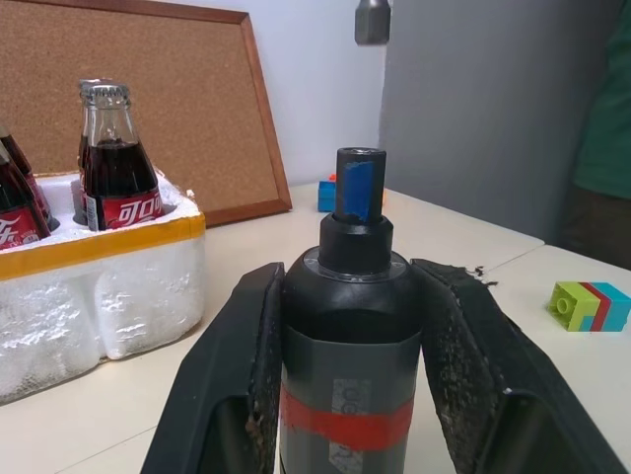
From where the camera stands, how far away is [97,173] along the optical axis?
251 millimetres

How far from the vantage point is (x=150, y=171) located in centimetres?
27.2

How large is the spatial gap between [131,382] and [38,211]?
0.414 feet

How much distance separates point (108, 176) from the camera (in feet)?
0.83

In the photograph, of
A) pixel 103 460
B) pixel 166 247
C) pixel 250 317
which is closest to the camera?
pixel 250 317

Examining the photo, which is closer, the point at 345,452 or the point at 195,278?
the point at 345,452

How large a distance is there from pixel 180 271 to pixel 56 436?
0.12m

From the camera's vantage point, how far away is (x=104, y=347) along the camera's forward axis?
26.6 cm

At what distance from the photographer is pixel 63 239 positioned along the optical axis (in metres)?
0.23

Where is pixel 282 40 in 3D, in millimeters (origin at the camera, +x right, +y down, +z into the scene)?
(-54, -325, 635)

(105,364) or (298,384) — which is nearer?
(298,384)

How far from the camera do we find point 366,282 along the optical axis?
8.5cm

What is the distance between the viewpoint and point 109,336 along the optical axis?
263mm

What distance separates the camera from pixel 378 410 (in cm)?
8.8

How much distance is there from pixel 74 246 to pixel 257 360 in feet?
0.69

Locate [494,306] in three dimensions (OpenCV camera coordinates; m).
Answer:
(0.034, 0.013, 0.073)

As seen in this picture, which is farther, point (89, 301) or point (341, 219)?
point (89, 301)

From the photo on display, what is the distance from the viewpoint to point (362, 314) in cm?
8.2

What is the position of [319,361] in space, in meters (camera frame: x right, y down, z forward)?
(0.001, 0.027, 0.086)

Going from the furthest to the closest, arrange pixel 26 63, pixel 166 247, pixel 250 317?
1. pixel 26 63
2. pixel 166 247
3. pixel 250 317

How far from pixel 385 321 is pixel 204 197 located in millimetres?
474

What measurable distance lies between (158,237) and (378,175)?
207 millimetres

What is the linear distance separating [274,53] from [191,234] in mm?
473
